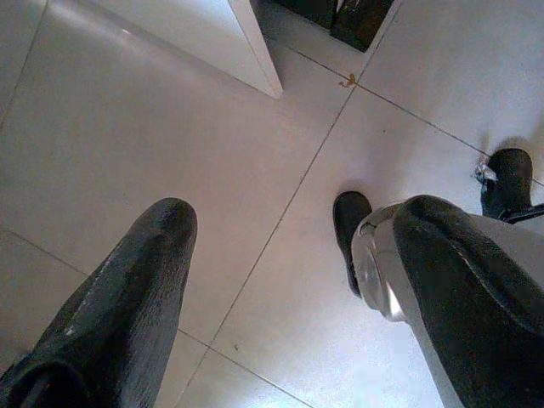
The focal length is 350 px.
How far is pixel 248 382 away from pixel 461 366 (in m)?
0.689

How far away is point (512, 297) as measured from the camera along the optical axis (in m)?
0.060

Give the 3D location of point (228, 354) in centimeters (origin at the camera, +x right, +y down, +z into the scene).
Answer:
(-9.1, 29.5, 67.1)

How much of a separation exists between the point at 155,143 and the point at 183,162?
0.065m

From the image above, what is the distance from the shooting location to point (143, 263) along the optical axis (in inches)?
2.71

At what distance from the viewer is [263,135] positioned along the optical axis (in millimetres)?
619

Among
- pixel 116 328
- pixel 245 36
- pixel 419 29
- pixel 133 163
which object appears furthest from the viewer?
pixel 133 163

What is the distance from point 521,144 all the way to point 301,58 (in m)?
0.403

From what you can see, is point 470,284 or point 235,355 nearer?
point 470,284

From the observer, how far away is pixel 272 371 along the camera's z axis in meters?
0.668

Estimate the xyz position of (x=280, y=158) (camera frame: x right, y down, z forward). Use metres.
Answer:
(0.009, -0.080, 0.620)

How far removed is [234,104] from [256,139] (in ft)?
0.241

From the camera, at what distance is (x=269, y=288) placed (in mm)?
648

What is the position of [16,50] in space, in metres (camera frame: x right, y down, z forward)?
(-0.498, -0.294, 0.665)

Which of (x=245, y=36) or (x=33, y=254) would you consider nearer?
(x=245, y=36)

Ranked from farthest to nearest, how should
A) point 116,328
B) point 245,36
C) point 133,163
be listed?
1. point 133,163
2. point 245,36
3. point 116,328

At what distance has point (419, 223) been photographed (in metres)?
0.090

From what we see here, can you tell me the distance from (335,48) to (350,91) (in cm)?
7.8

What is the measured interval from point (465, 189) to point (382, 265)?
42.9 centimetres

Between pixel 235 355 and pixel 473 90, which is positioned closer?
pixel 473 90

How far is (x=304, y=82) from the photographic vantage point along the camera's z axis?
23.63 inches

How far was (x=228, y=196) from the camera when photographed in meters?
0.636

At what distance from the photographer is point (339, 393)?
664 mm
